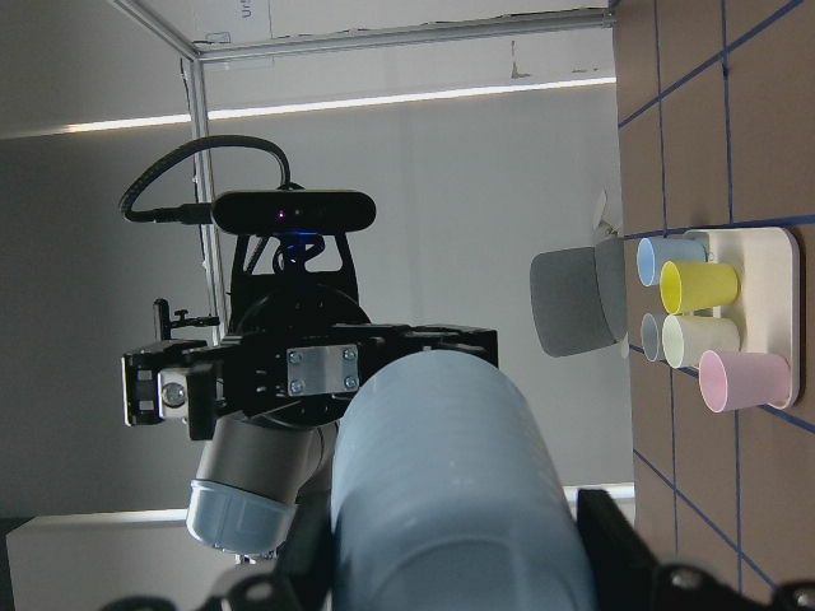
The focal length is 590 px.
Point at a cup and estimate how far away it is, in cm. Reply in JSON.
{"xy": [736, 381], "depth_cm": 69.1}
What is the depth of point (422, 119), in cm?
246.3
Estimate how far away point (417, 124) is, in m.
2.47
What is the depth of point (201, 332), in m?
1.42
